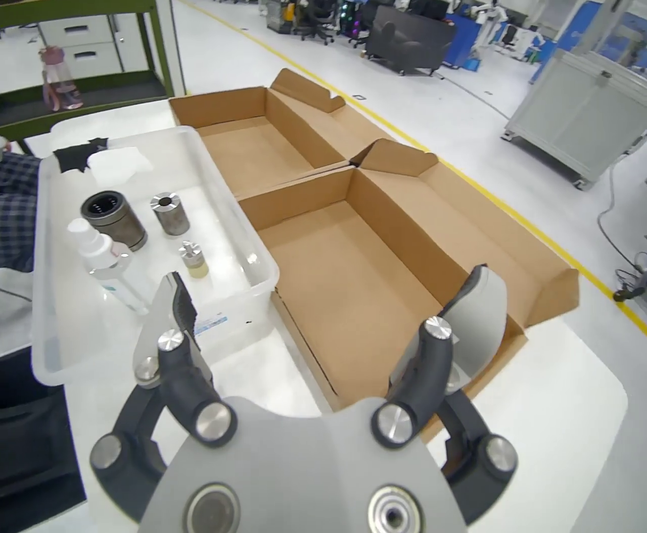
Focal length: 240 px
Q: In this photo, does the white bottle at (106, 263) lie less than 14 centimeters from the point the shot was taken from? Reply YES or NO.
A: NO
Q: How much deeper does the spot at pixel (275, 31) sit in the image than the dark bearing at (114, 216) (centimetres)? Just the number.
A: 346.5
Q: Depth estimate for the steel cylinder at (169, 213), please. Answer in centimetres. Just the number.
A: 32.6
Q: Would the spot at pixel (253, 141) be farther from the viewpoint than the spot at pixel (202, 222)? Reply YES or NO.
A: YES
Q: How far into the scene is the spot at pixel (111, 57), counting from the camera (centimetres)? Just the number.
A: 139.7
